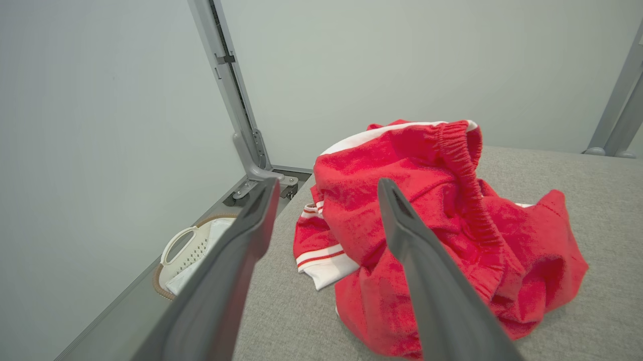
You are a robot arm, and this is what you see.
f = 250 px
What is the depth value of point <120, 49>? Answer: 49.1 centimeters, roughly.
